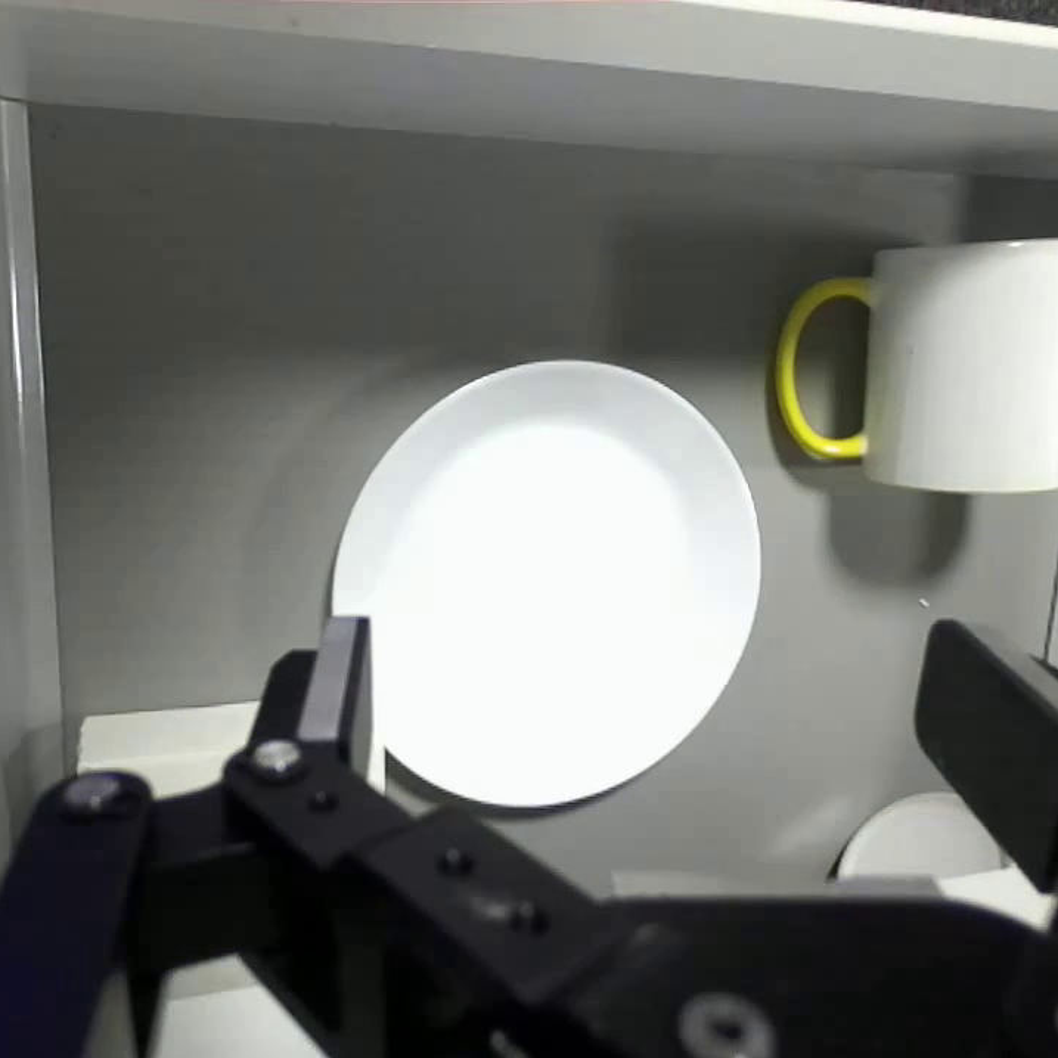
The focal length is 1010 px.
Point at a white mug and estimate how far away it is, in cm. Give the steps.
Pixel: (979, 304)
Opposite edges: (935, 247), (935, 490)
Span in pixels = 490 − 247 = 243 px
True span ≈ 9.6 cm
Depth = focal length × true span ÷ span in pixels = 1010 × 9.6 ÷ 243 = 39.9 cm
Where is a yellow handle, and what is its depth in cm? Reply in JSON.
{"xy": [853, 285], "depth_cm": 42.6}
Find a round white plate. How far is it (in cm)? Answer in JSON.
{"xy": [546, 570], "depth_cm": 43.1}
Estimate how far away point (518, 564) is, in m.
0.427
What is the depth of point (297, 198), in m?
0.373
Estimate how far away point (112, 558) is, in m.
0.382
